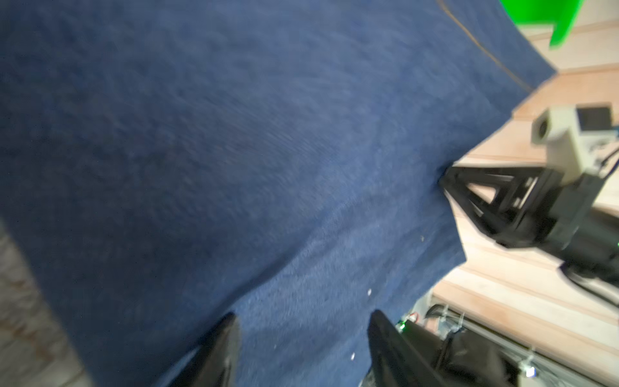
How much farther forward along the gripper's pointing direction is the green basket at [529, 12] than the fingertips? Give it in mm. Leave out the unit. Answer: 153
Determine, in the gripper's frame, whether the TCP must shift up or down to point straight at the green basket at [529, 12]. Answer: up
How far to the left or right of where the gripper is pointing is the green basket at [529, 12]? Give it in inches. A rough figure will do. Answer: right: 7
